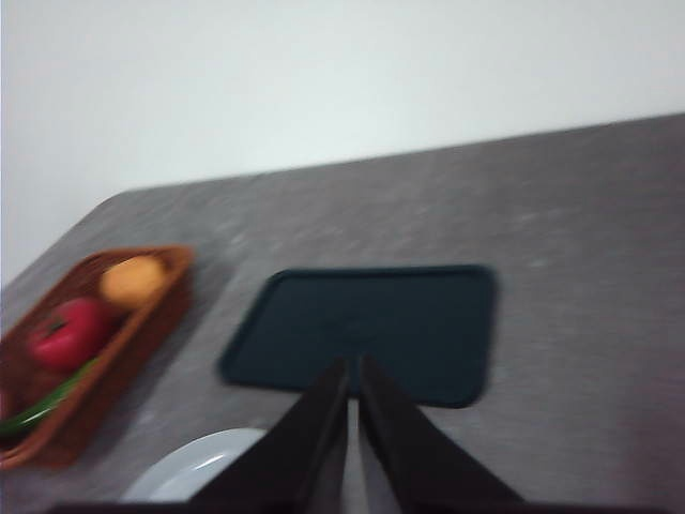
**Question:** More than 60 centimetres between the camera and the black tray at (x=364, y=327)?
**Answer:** Nope

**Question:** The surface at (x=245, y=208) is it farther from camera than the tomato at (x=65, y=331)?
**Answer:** Yep

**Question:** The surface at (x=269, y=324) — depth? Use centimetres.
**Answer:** About 52.2 centimetres

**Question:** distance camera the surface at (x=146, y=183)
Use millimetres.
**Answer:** About 970 millimetres

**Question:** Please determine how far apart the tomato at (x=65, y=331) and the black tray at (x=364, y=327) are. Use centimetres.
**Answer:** About 31.0 centimetres

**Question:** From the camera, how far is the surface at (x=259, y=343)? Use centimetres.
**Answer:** About 50.3 centimetres

